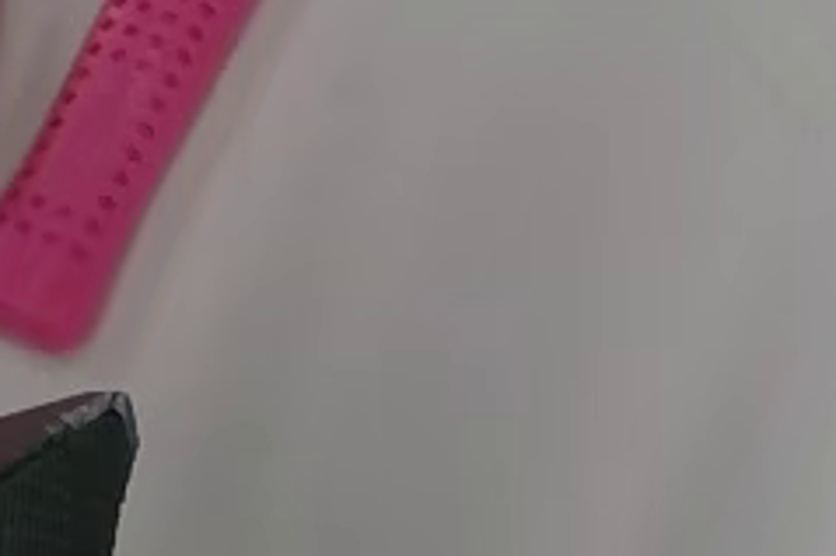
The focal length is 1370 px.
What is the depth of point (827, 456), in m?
0.230
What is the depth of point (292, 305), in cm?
23.1
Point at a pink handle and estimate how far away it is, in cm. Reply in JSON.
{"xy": [36, 267], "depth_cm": 20.7}
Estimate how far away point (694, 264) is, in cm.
23.9
